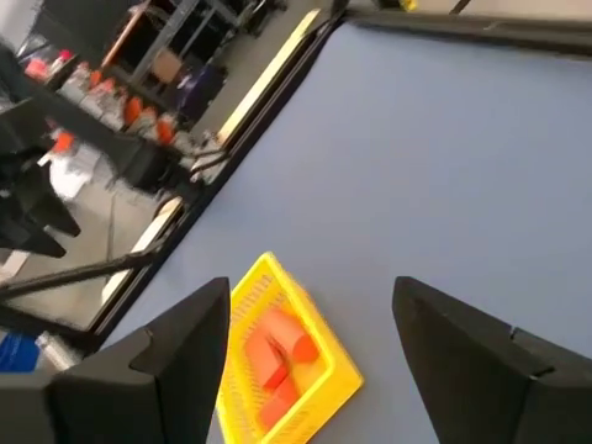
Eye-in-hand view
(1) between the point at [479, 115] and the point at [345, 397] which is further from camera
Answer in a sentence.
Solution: Ranking the point at [479, 115] and the point at [345, 397] by depth, the farther comes out as the point at [479, 115].
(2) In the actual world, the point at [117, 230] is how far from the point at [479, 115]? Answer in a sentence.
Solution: The point at [117, 230] and the point at [479, 115] sit about 153.7 inches from each other.
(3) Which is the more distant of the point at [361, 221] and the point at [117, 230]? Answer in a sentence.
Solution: As for the point at [361, 221] and the point at [117, 230], the farther away is the point at [117, 230].
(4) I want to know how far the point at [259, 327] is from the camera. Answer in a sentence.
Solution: Along the camera's viewing axis, the point at [259, 327] is 15.2 inches out.
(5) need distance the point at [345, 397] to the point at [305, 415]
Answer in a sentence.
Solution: A straight line from the point at [345, 397] to the point at [305, 415] would be 1.5 inches long.
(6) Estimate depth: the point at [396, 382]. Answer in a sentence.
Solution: Looking through the camera, the point at [396, 382] is about 11.5 inches away.
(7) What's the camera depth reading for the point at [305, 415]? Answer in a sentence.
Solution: From the viewpoint of this photo, the point at [305, 415] is 11.2 inches away.
